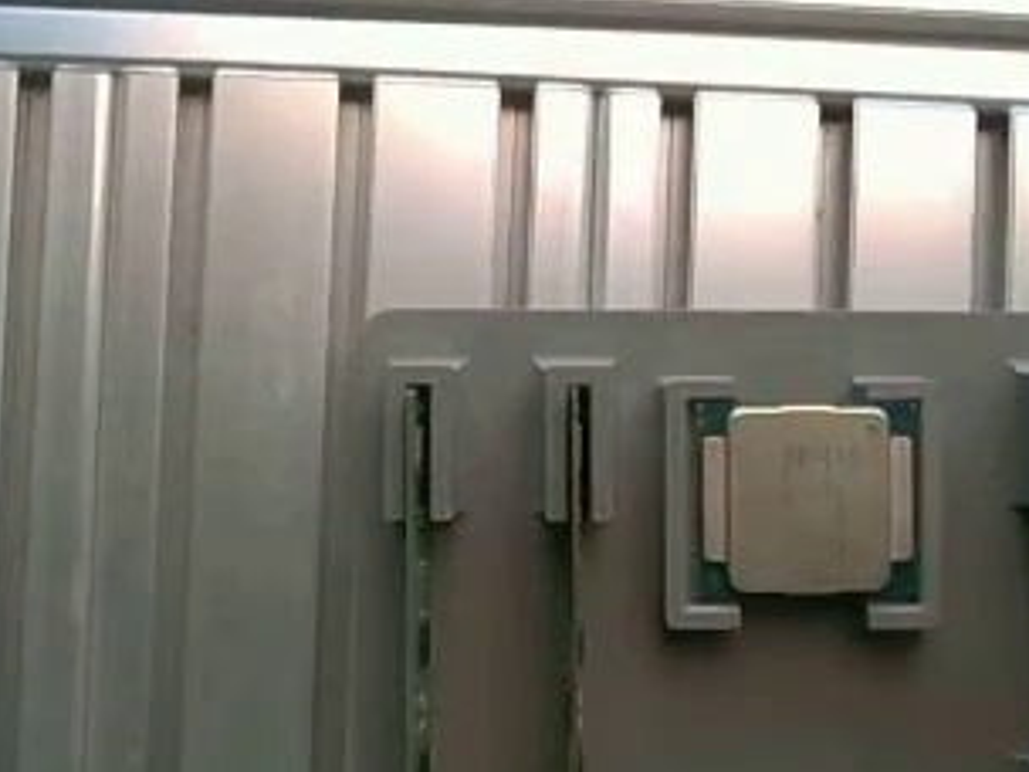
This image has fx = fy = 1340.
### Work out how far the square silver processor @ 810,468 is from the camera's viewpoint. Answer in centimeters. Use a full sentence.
The distance between the lens and the square silver processor @ 810,468 is 30.8cm.

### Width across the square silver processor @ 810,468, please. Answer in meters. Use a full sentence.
The width of the square silver processor @ 810,468 is 0.039m.

